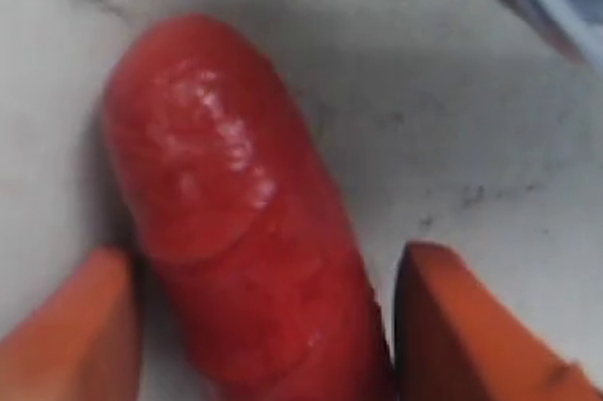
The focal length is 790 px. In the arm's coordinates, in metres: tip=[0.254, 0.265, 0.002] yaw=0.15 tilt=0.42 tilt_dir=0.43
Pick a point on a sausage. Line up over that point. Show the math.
Sausage: pixel (249, 253)
Spot straight below the gripper: (275, 302)
Error right in the image ≈ -0.011 m
Error up in the image ≈ 0.017 m
Image right, in the arm's axes = (cos(yaw), sin(yaw)) = (cos(0.15), sin(0.15)) = (0.989, 0.149)
Image up, in the arm's axes = (-sin(yaw), cos(yaw)) = (-0.149, 0.989)
Move = error right × image right + error up × image up = -0.011 × (0.989, 0.149) + 0.017 × (-0.149, 0.989) = (-0.013, 0.015) m
Target = tip + move = (0.254, 0.265) + (-0.013, 0.015) = (0.241, 0.280) m
Distance to move = √((-0.013)² + 0.015²) = 0.01985 m
Already lined up (within 0.02 m)? 0.01985 < 0.02, so yes
